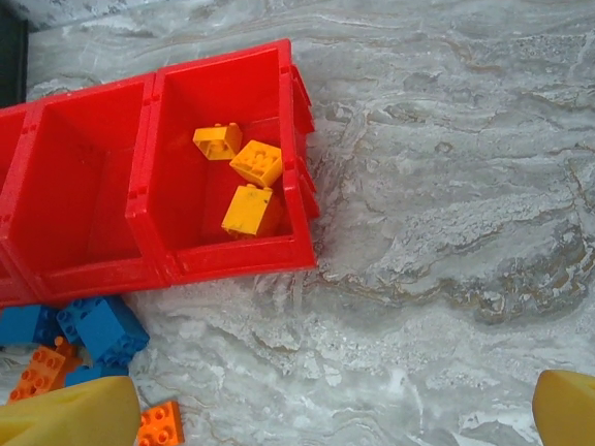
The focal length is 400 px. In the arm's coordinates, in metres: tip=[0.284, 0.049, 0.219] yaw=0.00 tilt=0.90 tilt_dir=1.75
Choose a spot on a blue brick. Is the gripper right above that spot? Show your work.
Blue brick: at (26, 323)
Going straight down, the gripper lands at: (402, 416)
Error right in the image ~ -0.302 m
Error up in the image ~ 0.076 m
Image right, in the arm's axes = (cos(yaw), sin(yaw)) = (cos(0.00), sin(0.00)) = (1.000, 0.000)
Image up, in the arm's axes = (-sin(yaw), cos(yaw)) = (0.000, 1.000)
Move = error right * image right + error up * image up = -0.302 * (1.000, 0.000) + 0.076 * (0.000, 1.000) = (-0.302, 0.076) m
Target = tip + move = (0.284, 0.049) + (-0.302, 0.076) = (-0.018, 0.125) m
Length of the move = sqrt((-0.302)**2 + 0.076**2) = 0.311 m
Lined up (within 0.02 m)? 0.311 >= 0.02, so no
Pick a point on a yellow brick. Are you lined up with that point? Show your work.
Yellow brick: at (253, 215)
Going straight down, the gripper lands at: (402, 416)
Error right in the image ~ -0.101 m
Error up in the image ~ 0.148 m
Image right, in the arm's axes = (cos(yaw), sin(yaw)) = (cos(0.00), sin(0.00)) = (1.000, 0.000)
Image up, in the arm's axes = (-sin(yaw), cos(yaw)) = (0.000, 1.000)
Move = error right * image right + error up * image up = -0.101 * (1.000, 0.000) + 0.148 * (0.000, 1.000) = (-0.101, 0.148) m
Target = tip + move = (0.284, 0.049) + (-0.101, 0.148) = (0.183, 0.197) m
Length of the move = sqrt((-0.101)**2 + 0.148**2) = 0.179 m
Lined up (within 0.02 m)? 0.179 >= 0.02, so no
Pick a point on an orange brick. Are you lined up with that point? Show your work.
Orange brick: at (161, 432)
Going straight down, the gripper lands at: (402, 416)
Error right in the image ~ -0.175 m
Error up in the image ~ -0.007 m
Image right, in the arm's axes = (cos(yaw), sin(yaw)) = (cos(0.00), sin(0.00)) = (1.000, 0.000)
Image up, in the arm's axes = (-sin(yaw), cos(yaw)) = (0.000, 1.000)
Move = error right * image right + error up * image up = -0.175 * (1.000, 0.000) + (-0.007) * (0.000, 1.000) = (-0.175, -0.007) m
Target = tip + move = (0.284, 0.049) + (-0.175, -0.007) = (0.109, 0.042) m
Length of the move = sqrt((-0.175)**2 + (-0.007)**2) = 0.175 m
Lined up (within 0.02 m)? 0.175 >= 0.02, so no
